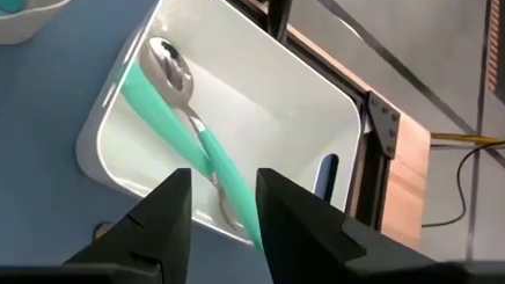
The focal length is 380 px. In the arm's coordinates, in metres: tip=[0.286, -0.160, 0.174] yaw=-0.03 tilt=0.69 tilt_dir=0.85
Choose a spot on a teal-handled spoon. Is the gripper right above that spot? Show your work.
Teal-handled spoon: pixel (224, 167)
Where the gripper would land: (117, 186)
Gap right in the picture ≈ 0.088 m
Gap up in the picture ≈ 0.015 m
Picture right, in the arm's axes = (cos(yaw), sin(yaw)) = (cos(-0.03), sin(-0.03)) = (1.000, -0.030)
Picture up, in the arm's axes = (-sin(yaw), cos(yaw)) = (0.030, 1.000)
Move = gap right × picture right + gap up × picture up = 0.088 × (1.000, -0.030) + 0.015 × (0.030, 1.000) = (0.088, 0.012) m
Target = tip + move = (0.286, -0.160) + (0.088, 0.012) = (0.374, -0.148) m
Length of the move = √(0.088² + 0.012²) = 0.089 m
Lined up (within 0.02 m)? 0.089 ≥ 0.02, so no
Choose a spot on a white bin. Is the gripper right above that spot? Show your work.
White bin: pixel (229, 102)
Where the gripper would land: (117, 186)
Gap right in the picture ≈ 0.116 m
Gap up in the picture ≈ 0.074 m
Picture right, in the arm's axes = (cos(yaw), sin(yaw)) = (cos(-0.03), sin(-0.03)) = (1.000, -0.030)
Picture up, in the arm's axes = (-sin(yaw), cos(yaw)) = (0.030, 1.000)
Move = gap right × picture right + gap up × picture up = 0.116 × (1.000, -0.030) + 0.074 × (0.030, 1.000) = (0.118, 0.071) m
Target = tip + move = (0.286, -0.160) + (0.118, 0.071) = (0.404, -0.089) m
Length of the move = √(0.118² + 0.071²) = 0.138 m
Lined up (within 0.02 m)? 0.138 ≥ 0.02, so no
